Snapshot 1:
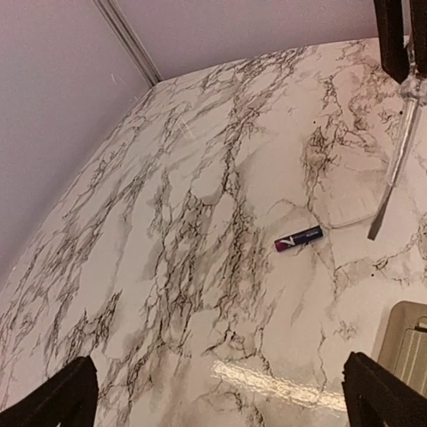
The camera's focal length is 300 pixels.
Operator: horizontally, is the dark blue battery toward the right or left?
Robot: right
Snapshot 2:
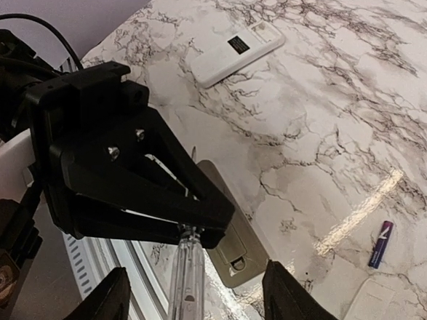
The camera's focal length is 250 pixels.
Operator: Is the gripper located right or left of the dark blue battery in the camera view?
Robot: left
